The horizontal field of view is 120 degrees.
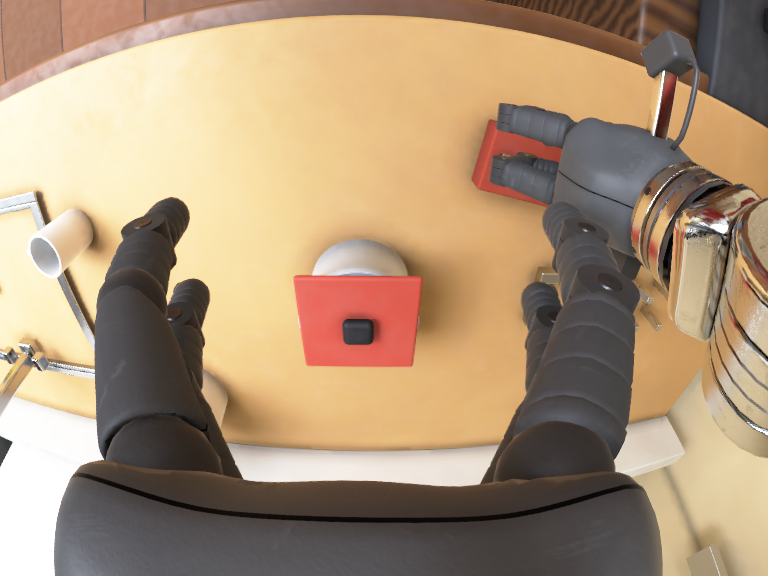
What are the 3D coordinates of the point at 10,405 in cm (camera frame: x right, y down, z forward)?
(-120.5, 37.9, 68.9)

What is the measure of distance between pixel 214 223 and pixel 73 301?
1.169 feet

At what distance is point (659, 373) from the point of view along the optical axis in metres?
0.678

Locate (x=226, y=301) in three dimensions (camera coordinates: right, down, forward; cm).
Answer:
(-23.9, 2.0, 51.8)

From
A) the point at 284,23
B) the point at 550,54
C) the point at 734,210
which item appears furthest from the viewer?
the point at 550,54

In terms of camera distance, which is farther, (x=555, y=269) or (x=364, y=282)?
(x=364, y=282)

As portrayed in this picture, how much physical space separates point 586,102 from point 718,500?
1075 millimetres

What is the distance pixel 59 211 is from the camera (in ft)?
1.340

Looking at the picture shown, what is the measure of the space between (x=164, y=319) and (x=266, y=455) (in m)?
0.799

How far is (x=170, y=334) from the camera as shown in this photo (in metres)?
0.064

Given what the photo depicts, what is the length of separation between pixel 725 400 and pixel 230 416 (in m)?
0.790

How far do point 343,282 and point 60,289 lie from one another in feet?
1.873

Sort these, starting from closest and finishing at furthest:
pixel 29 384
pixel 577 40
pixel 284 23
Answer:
pixel 284 23, pixel 577 40, pixel 29 384

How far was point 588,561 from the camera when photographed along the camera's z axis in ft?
0.082

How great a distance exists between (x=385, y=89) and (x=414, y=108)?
39 mm

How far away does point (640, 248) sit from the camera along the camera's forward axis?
0.137m

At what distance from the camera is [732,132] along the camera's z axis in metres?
0.355

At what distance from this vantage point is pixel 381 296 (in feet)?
1.307

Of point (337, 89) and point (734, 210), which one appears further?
point (337, 89)

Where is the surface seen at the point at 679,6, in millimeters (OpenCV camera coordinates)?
(483, -460, 325)

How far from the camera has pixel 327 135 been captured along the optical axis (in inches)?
15.24

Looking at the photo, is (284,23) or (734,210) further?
(284,23)

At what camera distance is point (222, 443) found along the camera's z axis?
8.4cm
